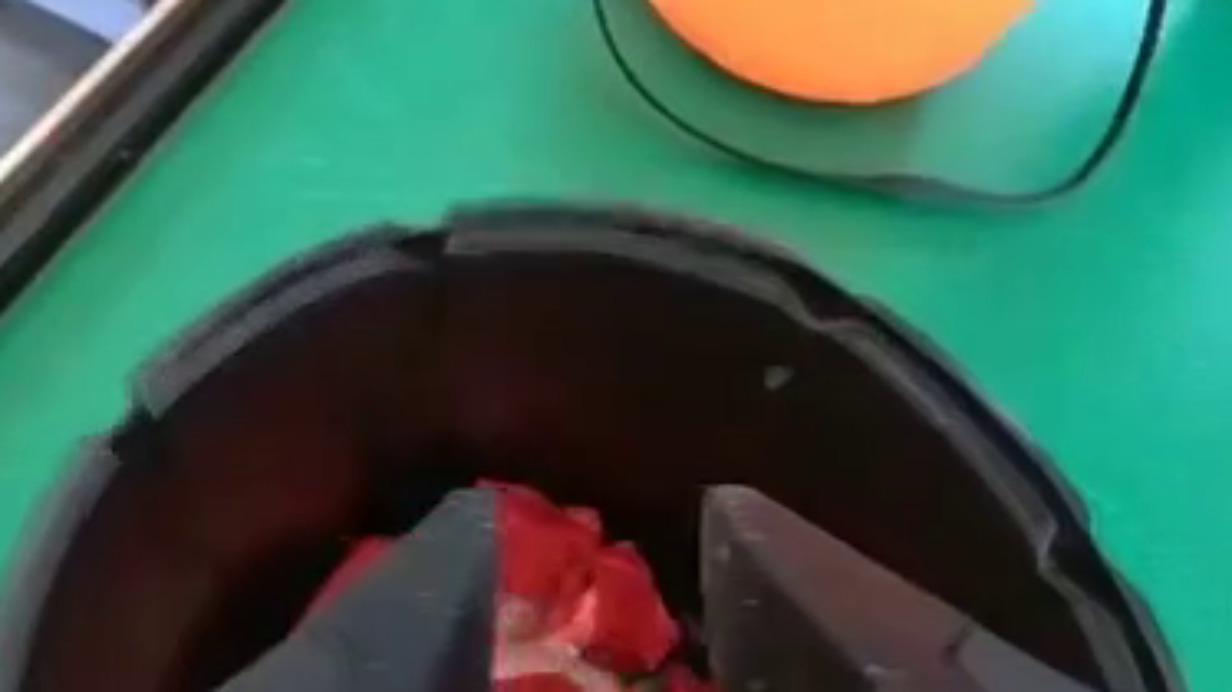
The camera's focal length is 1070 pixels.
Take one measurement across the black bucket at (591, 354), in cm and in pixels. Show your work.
Physical span ≈ 15.9 cm
Edge pixels: (67, 479), (1049, 467)
Span in pixels = √((1049 − 67)² + (479 − 467)²) = 982 px
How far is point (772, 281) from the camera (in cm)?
19.6
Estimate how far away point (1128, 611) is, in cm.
16.5
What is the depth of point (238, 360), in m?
0.179
